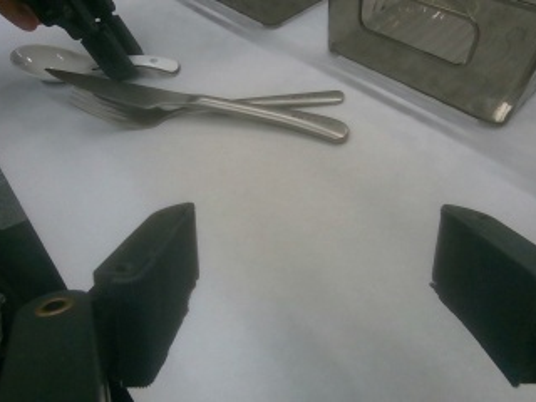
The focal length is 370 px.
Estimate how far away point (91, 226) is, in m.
0.214
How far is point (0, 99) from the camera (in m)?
0.297
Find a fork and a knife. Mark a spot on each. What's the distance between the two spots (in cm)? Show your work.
Fork: at (136, 118), depth ≈ 26.8 cm
Knife: at (329, 129), depth ≈ 24.3 cm
Difference across the image ≈ 13.9 cm
Depth difference = 26.8 − 24.3 = 2.5 cm
Straight-line distance = √(difference across the image² + depth difference²) = √(13.9² + 2.5²) = 14.1 cm
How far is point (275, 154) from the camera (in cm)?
23.8
